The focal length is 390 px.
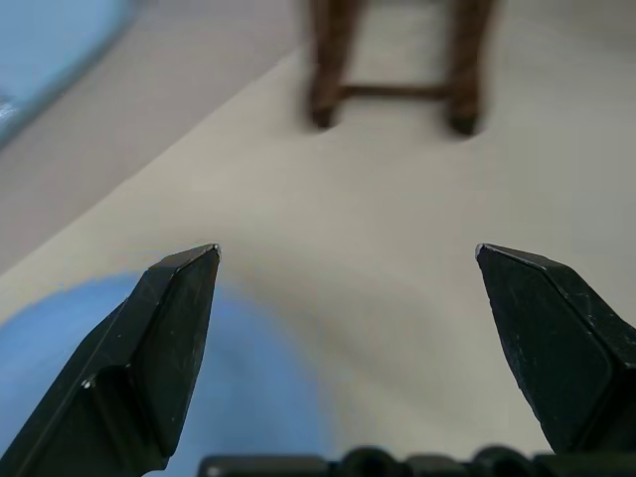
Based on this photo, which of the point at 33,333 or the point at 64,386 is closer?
the point at 64,386

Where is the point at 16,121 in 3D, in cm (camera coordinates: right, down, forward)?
(-23.0, -9.1, 29.6)

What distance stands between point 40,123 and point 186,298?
32.5 cm

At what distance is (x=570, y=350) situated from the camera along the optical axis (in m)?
0.068

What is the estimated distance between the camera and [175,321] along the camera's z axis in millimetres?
73

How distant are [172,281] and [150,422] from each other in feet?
0.081

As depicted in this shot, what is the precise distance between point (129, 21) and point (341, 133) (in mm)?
264

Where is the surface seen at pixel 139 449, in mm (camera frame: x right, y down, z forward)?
(-30, 36, 66)

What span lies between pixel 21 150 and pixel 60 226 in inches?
3.90

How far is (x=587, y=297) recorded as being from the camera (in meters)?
0.070

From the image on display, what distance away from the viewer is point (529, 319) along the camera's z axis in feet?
0.261

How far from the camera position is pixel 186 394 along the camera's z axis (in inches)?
3.03

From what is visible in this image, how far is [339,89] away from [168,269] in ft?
0.753

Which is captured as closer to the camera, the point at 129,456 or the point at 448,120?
the point at 129,456

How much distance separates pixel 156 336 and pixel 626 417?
7.7 cm

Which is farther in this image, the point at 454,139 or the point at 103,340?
the point at 454,139

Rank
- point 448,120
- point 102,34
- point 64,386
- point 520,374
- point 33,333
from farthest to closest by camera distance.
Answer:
point 102,34
point 448,120
point 33,333
point 520,374
point 64,386

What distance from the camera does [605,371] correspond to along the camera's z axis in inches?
2.37

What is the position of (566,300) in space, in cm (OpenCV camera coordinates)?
(4.5, 1.1, 7.0)

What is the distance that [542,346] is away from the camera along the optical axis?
7.5cm

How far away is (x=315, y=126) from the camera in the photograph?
0.275m

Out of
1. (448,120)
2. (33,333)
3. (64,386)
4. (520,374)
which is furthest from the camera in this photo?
(448,120)

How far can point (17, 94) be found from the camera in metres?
0.302
